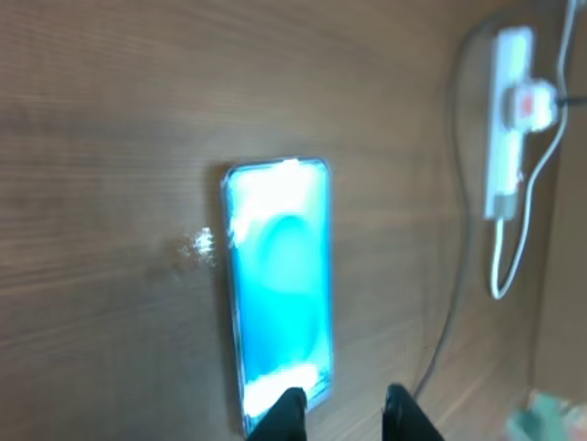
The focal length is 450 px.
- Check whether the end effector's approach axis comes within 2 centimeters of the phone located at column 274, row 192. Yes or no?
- No.
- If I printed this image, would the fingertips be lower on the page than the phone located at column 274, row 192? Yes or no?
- Yes.
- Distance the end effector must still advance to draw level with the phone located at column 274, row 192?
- 14.1 centimeters.
